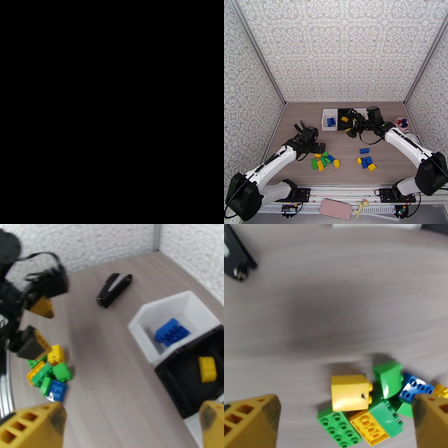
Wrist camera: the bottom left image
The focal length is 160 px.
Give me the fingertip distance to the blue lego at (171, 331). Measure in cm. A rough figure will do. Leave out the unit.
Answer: 29
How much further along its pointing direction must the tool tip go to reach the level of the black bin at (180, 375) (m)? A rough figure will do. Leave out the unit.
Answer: 0.19
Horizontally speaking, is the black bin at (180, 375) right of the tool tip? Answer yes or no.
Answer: yes
